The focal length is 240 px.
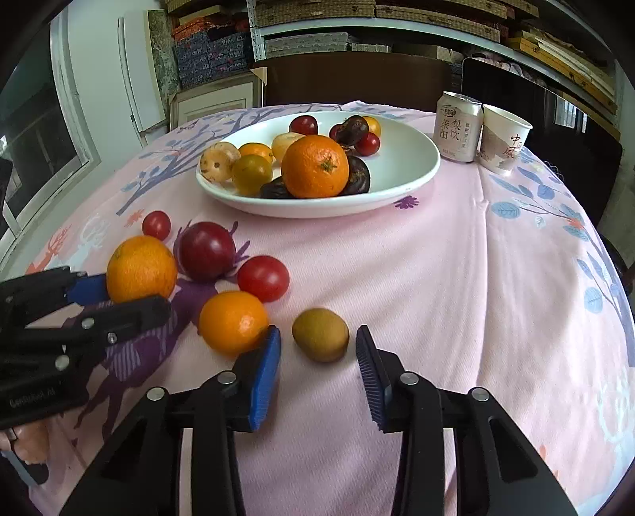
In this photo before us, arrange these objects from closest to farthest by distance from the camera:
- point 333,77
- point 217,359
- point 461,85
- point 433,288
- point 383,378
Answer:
point 383,378, point 217,359, point 433,288, point 461,85, point 333,77

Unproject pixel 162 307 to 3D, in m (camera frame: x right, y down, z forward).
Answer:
(-0.081, 0.019, 0.106)

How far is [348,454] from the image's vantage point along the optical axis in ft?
0.295

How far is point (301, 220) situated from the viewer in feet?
0.634

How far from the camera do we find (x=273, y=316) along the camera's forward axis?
0.141 metres

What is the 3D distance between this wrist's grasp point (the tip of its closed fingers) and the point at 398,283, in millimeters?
60

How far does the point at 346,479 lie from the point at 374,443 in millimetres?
23

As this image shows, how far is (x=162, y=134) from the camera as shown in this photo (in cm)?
108.9

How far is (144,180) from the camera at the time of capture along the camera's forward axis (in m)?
0.301

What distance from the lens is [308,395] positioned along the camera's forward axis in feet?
0.364

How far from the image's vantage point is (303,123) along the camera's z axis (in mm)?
267

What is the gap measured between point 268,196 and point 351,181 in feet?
0.204

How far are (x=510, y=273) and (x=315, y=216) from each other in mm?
155

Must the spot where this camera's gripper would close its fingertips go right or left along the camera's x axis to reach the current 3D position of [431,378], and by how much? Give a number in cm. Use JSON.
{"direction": "right", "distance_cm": 5.7}

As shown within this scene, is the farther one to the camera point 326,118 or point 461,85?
point 461,85

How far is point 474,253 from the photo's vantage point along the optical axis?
6.31 inches

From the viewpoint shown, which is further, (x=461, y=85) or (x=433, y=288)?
(x=461, y=85)

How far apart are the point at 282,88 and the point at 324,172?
1.098 metres

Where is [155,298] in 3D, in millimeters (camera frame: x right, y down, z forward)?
(-82, 14, 103)

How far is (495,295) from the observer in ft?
0.441

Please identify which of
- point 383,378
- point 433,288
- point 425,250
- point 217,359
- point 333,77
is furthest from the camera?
point 333,77

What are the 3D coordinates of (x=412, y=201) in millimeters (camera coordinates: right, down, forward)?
(84, -63, 203)

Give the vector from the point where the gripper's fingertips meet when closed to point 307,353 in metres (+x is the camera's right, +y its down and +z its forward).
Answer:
(-0.007, 0.004, -0.014)

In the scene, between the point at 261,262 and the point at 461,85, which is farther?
the point at 461,85

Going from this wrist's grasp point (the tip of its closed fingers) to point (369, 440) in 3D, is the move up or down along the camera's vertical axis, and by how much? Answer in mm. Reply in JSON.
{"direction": "down", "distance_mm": 44}

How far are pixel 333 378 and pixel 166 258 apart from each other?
0.109m

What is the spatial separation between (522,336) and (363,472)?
0.123 m
